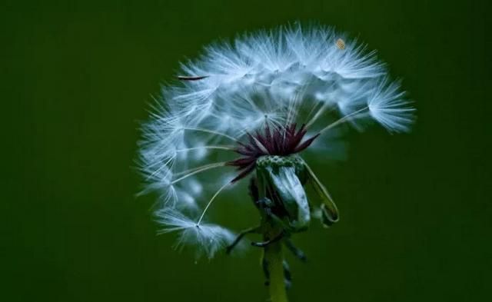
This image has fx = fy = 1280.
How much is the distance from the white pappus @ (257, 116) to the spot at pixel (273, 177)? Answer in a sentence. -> The actual distance between the white pappus @ (257, 116) and the spot at pixel (273, 177) is close to 1.6 cm.
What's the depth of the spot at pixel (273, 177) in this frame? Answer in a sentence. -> Along the camera's viewing axis, the spot at pixel (273, 177) is 16.5 cm out.
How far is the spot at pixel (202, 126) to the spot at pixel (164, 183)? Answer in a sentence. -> The estimated distance from the spot at pixel (164, 183) to the spot at pixel (202, 126) is 1.1 cm.
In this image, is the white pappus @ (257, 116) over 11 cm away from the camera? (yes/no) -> yes
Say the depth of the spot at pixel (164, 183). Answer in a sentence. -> By my estimate, the spot at pixel (164, 183) is 18.2 cm from the camera.
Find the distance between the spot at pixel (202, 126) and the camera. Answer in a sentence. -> In camera coordinates, the spot at pixel (202, 126) has a depth of 18.7 cm.
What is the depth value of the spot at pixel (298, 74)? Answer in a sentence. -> The estimated depth of the spot at pixel (298, 74) from the camera is 17.9 cm.
